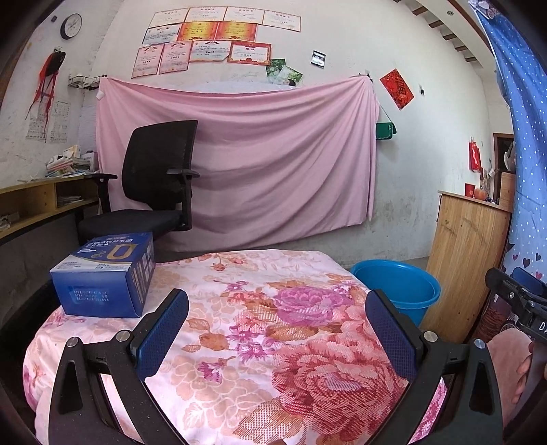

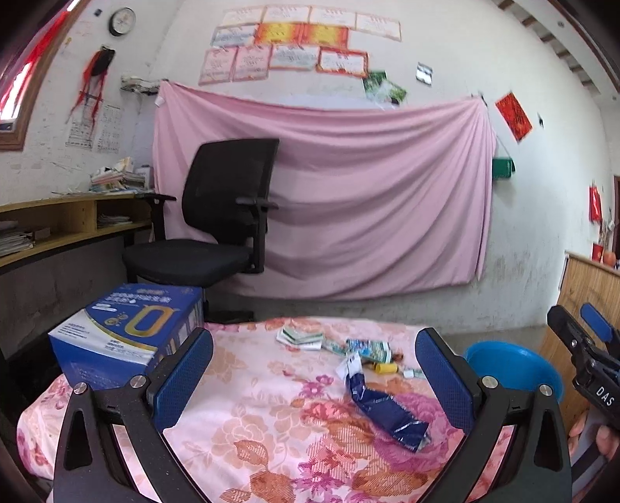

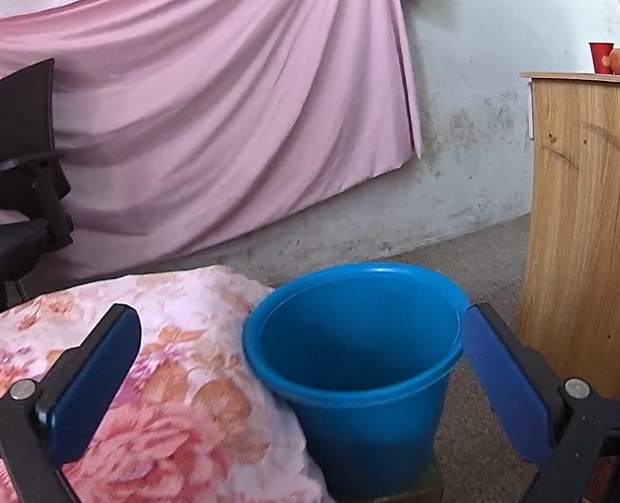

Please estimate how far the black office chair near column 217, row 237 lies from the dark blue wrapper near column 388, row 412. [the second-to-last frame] From the black office chair near column 217, row 237 to the dark blue wrapper near column 388, row 412 it is 1031 mm.
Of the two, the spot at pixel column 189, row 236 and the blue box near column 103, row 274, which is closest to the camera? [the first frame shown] Measured from the camera, the closer of the spot at pixel column 189, row 236 and the blue box near column 103, row 274 is the blue box near column 103, row 274.
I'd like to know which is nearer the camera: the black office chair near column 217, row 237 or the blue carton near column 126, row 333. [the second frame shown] Comparing the black office chair near column 217, row 237 and the blue carton near column 126, row 333, the smaller distance from the camera belongs to the blue carton.
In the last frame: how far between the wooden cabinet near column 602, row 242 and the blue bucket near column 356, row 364 Measured point to point, the wooden cabinet near column 602, row 242 and the blue bucket near column 356, row 364 are 522 mm apart.
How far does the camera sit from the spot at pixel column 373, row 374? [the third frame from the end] The camera is separated from the spot at pixel column 373, row 374 by 148 mm.
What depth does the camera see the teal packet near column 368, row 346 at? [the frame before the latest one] Looking through the camera, the teal packet near column 368, row 346 is about 330 mm away.
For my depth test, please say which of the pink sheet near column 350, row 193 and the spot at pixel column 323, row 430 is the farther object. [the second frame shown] Of the pink sheet near column 350, row 193 and the spot at pixel column 323, row 430, the more remote from the camera is the pink sheet near column 350, row 193.
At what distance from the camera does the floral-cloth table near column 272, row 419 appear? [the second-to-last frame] In camera coordinates, the floral-cloth table near column 272, row 419 has a depth of 177 mm.
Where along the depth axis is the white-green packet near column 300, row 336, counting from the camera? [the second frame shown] From where the picture was taken, the white-green packet near column 300, row 336 is about 363 mm away.
